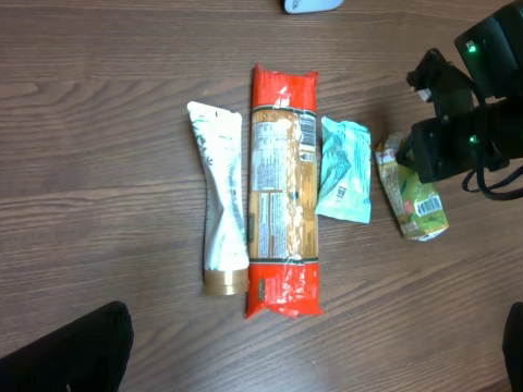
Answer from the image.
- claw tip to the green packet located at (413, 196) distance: 38.6 centimeters
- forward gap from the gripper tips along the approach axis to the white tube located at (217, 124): 32.3 centimeters
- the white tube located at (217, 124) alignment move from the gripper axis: Left: 10.6 centimeters, then down: 3.0 centimeters
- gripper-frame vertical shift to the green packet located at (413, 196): Down: 12.8 centimeters
